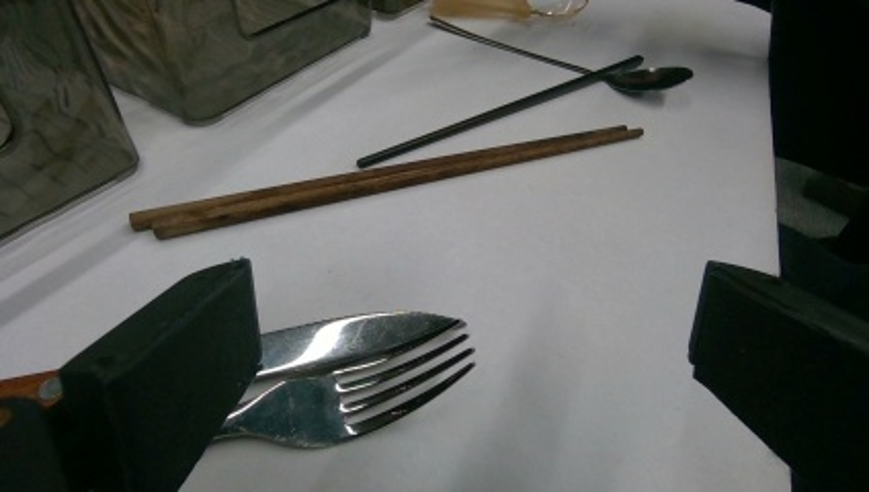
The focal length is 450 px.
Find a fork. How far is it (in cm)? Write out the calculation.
Pixel: (300, 415)
Edges: (337, 369), (355, 438)
Span in the image = sqrt((355 - 337)^2 + (438 - 369)^2) = 71 px
Real span ≈ 2.1 cm
Depth = focal length * real span / span in the image = 450 * 2.1 / 71 = 13.3 cm
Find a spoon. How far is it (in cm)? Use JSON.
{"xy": [640, 80], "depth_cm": 28.7}
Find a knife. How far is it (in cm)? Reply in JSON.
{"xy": [308, 349], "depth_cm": 14.3}
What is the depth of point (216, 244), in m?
0.169
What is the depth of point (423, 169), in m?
0.207
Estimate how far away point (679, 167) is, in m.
0.246
